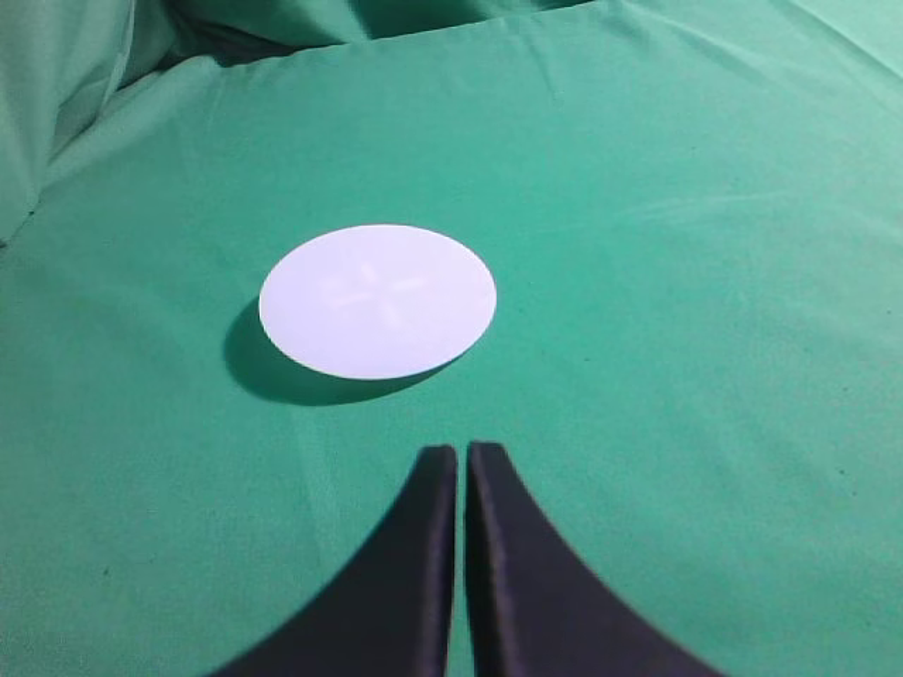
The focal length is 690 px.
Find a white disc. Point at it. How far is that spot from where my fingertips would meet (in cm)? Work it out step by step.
Where the fingertips would meet: at (464, 498), depth ≈ 12.0 cm
White disc: at (371, 302), depth ≈ 34.4 cm
Ahead = object depth - fingertip depth = 34.4 - 12.0 = 22.4 cm
Right of the fingertips ≈ -4.2 cm
Down from the fingertips ≈ -3.8 cm
Total distance = √(ahead² + right² + down²) = √(22.4² + (-4.2)² + (-3.8)²) = 23.1 cm
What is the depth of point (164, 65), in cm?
64.7
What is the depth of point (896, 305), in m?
0.309
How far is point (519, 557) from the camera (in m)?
0.082
